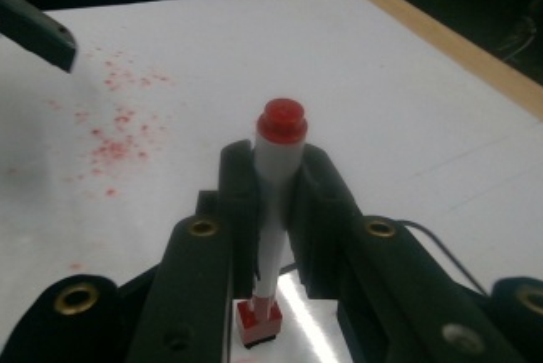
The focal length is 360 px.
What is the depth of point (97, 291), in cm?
6.1
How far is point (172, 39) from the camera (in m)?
0.314
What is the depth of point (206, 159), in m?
0.226
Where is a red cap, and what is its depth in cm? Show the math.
Position in the image: (281, 122)
Edge pixels: (282, 99), (282, 143)
Apparent size = 143 - 99 = 44 px
Real size ≈ 1.0 cm
Depth = focal length · real size / apparent size = 360 · 1.0 / 44 = 8.2 cm
